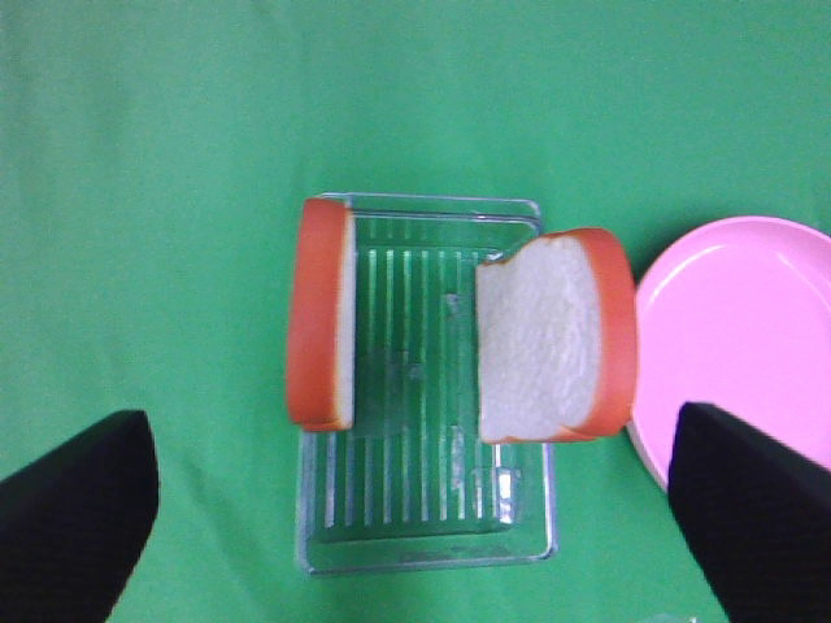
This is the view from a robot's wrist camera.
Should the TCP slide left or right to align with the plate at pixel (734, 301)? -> The plate at pixel (734, 301) lies to the gripper's right.
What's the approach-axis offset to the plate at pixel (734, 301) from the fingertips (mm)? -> Measured along the approach axis, the fingertips are short of the plate at pixel (734, 301) by 295 mm.
